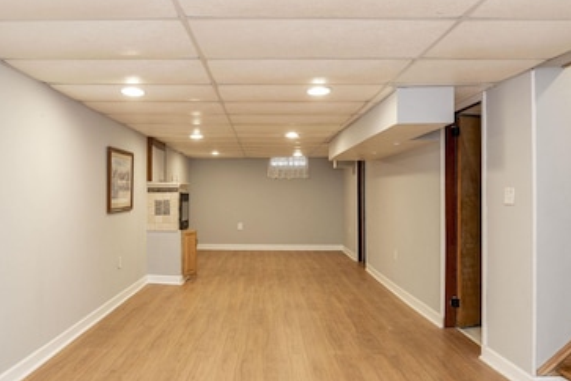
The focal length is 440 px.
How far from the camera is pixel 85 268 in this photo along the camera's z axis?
4.04 metres

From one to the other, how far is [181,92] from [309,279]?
4093 mm

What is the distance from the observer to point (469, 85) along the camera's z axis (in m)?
3.43

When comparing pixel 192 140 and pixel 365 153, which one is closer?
pixel 365 153

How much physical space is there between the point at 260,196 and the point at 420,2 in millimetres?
8450

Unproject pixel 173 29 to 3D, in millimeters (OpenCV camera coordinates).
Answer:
(-567, -802, 2208)

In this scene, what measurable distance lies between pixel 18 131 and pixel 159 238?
3.53m

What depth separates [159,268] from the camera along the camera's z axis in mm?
6237

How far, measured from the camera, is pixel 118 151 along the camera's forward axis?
4.86m

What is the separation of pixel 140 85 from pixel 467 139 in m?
3.08

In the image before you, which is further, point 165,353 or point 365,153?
point 365,153

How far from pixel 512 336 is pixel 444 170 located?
1.75 m

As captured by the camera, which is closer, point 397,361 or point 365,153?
point 397,361

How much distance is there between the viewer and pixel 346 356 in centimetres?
346

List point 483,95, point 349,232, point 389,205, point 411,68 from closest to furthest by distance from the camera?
1. point 411,68
2. point 483,95
3. point 389,205
4. point 349,232

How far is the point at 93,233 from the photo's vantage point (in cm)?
424

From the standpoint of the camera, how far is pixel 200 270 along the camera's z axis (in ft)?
24.6

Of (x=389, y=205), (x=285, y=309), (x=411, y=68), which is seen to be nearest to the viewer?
(x=411, y=68)

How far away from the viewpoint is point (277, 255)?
30.3 feet

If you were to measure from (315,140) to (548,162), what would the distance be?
4150mm

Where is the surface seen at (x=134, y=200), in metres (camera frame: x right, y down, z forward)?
(-1.98, 0.14, 5.58)

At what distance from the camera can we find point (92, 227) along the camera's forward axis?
4194mm

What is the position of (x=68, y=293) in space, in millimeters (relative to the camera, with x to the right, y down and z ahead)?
(-1902, 904, 3661)
